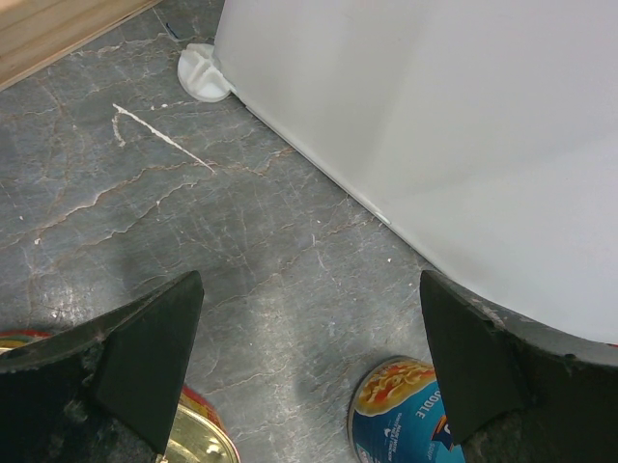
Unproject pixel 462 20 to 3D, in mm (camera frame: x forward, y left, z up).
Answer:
(122, -48, 69)

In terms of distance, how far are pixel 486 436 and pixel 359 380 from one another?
0.18m

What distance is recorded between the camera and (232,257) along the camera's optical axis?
0.23m

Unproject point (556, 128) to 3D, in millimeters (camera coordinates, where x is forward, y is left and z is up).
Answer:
(137, -89, 38)

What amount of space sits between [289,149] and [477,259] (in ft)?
0.48

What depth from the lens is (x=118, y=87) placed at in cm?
21.9

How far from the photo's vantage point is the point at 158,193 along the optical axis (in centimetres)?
22.2

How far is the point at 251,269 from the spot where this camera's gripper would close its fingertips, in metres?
0.10

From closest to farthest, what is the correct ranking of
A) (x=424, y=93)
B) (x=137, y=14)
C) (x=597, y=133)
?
(x=597, y=133)
(x=424, y=93)
(x=137, y=14)

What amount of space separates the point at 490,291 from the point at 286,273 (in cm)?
15.1

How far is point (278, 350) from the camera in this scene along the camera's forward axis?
9.47 inches

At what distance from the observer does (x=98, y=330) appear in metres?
0.09

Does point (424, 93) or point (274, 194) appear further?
point (274, 194)

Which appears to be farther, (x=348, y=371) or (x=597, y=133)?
(x=348, y=371)

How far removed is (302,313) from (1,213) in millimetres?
176

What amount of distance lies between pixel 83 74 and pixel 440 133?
0.20m

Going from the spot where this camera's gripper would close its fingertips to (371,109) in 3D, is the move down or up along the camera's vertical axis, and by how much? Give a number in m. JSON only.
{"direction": "up", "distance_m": 0.078}

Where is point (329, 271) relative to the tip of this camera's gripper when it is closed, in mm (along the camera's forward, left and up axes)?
(111, -12, -9)

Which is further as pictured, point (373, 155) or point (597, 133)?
point (373, 155)

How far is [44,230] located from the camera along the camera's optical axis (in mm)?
198

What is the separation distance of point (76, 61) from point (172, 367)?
0.624 feet

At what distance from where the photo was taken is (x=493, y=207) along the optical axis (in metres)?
0.19

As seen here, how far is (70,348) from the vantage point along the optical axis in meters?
0.08

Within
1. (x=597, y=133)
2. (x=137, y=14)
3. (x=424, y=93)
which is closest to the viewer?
(x=597, y=133)

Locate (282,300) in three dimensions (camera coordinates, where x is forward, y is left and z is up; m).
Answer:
(0.245, 0.021, -0.045)

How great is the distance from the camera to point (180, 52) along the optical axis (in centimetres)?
23.6

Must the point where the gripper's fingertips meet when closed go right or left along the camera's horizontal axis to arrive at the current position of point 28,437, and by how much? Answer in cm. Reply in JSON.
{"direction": "left", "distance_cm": 4.8}
